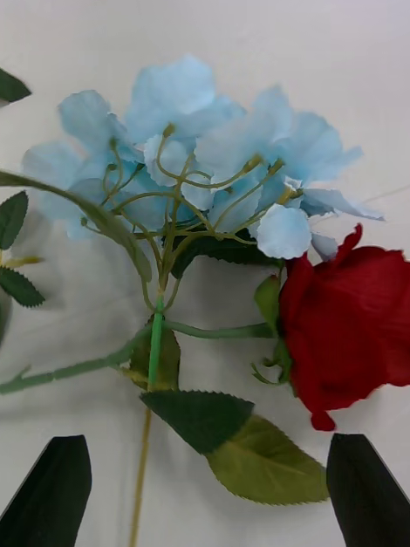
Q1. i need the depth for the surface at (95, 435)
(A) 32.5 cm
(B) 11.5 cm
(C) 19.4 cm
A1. (C)

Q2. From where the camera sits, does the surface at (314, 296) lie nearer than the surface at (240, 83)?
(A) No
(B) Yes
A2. (B)

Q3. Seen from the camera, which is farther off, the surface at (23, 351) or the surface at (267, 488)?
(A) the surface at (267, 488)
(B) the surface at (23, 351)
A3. (B)

